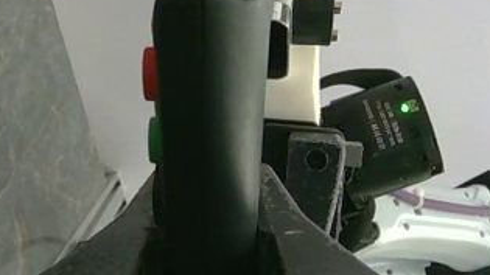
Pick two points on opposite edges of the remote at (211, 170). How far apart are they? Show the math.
Real span ≈ 1.5 cm
Edge pixels: (157, 169), (260, 171)
Apparent span = √((260 - 157)² + (171 - 169)²) = 103 px
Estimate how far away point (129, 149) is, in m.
0.82
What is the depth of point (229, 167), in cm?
8.6
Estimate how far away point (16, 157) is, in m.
0.54
